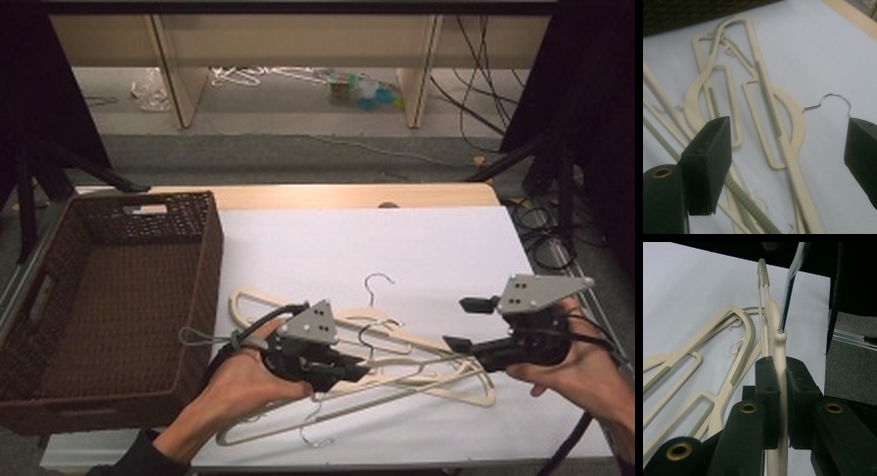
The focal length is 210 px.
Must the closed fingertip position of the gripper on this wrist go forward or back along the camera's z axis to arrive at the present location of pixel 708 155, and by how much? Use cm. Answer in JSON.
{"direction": "back", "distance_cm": 4.3}

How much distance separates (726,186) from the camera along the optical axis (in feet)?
0.79

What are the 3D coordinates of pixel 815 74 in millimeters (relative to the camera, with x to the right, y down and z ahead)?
(93, -72, 355)

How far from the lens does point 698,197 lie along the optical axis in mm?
68

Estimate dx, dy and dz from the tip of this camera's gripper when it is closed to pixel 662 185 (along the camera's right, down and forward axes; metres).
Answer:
(-0.041, 0.011, -0.051)

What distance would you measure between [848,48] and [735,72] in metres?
0.22

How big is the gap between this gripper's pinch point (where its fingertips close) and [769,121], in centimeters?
18.5

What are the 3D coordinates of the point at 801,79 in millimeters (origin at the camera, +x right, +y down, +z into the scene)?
(68, -62, 346)

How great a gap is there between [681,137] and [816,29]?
13.25 inches

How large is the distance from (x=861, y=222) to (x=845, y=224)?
0.062ft

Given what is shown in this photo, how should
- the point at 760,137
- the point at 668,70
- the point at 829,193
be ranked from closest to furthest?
the point at 829,193
the point at 760,137
the point at 668,70

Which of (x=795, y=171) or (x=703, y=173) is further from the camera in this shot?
(x=795, y=171)

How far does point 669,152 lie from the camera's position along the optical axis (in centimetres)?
26.4

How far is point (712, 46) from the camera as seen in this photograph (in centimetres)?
37.6

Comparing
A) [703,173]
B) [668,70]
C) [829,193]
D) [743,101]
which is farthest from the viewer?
[668,70]

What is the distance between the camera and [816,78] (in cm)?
34.9

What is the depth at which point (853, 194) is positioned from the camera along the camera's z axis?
0.795 feet

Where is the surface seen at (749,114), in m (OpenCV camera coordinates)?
(-0.014, -0.003, 0.301)

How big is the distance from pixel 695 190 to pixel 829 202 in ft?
0.68

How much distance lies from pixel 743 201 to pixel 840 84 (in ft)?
0.79

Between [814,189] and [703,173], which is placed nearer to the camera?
[703,173]

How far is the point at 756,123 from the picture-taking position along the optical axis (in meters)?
0.29

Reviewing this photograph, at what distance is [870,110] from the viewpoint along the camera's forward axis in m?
0.32

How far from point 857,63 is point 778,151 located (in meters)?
0.23

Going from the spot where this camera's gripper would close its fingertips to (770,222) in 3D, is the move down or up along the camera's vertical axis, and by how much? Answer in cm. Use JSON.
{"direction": "down", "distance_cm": 10.3}

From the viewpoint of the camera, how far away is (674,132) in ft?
0.92
